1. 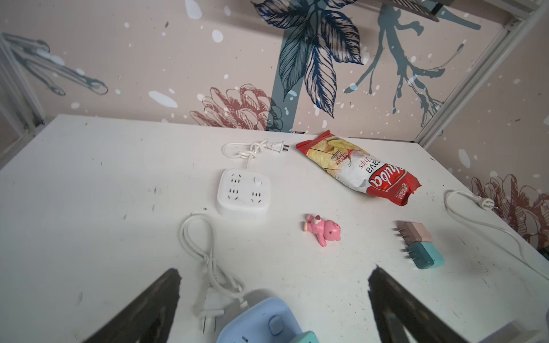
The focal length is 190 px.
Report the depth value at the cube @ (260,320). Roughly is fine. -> Approximately 23 cm.
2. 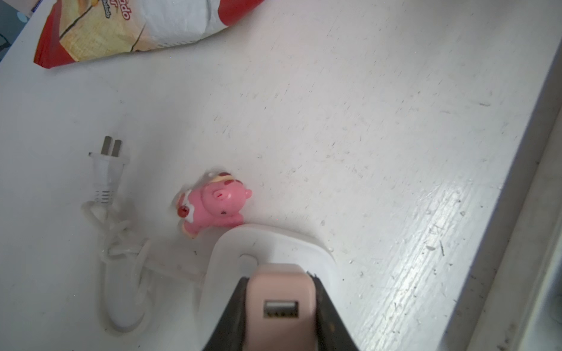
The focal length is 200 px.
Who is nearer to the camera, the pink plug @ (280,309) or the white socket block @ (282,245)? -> The pink plug.
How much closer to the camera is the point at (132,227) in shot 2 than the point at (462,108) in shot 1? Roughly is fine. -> 48 cm.
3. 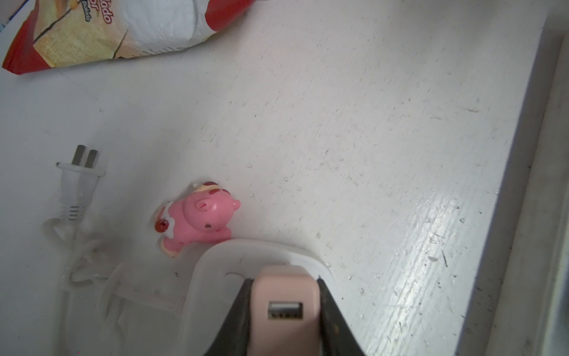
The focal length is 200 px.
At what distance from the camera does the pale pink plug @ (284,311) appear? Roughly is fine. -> Approximately 7 cm.
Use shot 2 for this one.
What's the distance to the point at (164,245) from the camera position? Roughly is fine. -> Approximately 19 cm.
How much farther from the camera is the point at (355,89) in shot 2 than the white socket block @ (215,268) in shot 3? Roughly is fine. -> 5 cm.
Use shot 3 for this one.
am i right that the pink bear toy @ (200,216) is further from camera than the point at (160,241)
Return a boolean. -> False
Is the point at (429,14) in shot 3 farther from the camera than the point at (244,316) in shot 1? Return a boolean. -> False
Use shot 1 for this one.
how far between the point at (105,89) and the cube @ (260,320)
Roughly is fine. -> Approximately 55 cm.
